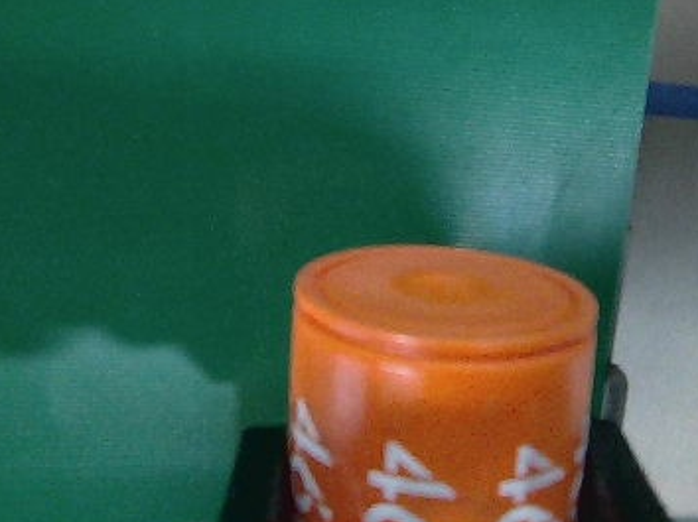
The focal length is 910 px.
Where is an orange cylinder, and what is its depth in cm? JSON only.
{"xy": [442, 361], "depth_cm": 12.5}
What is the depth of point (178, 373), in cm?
18.4
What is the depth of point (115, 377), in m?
0.182
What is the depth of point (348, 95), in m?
0.182
